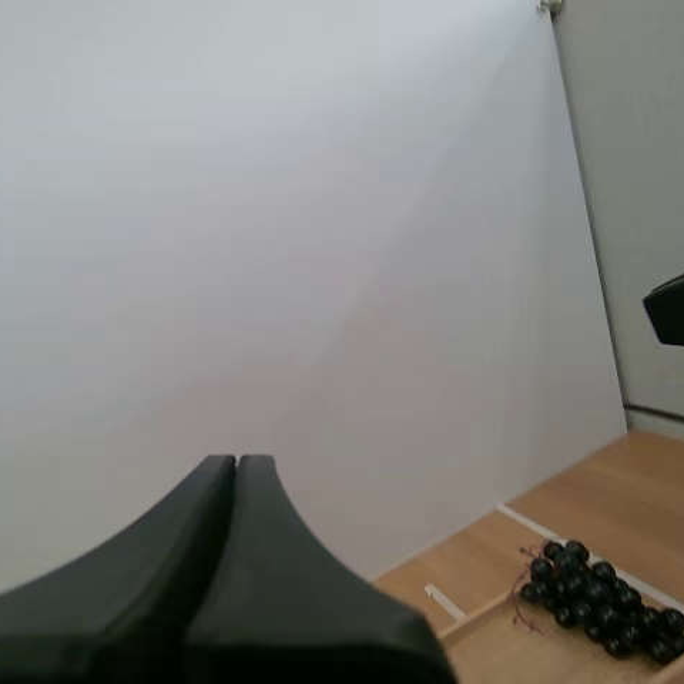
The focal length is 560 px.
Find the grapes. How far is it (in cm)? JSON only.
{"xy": [594, 590], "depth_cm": 50.8}
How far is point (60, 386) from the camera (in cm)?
53.5
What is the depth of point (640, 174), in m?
0.694
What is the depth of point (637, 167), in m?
0.694
